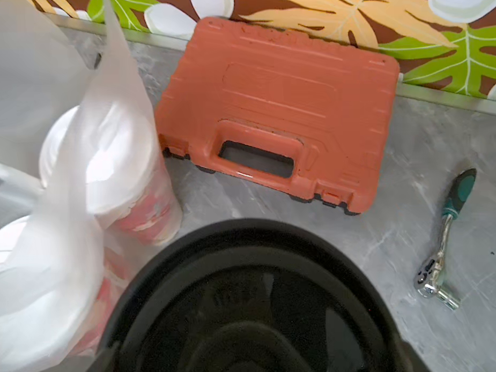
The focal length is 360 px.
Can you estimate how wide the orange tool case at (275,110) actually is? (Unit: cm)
~26.0 cm

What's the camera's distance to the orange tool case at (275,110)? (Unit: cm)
~41.6 cm

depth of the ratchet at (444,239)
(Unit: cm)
~38.3 cm

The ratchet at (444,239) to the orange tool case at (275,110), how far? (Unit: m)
~0.222 m

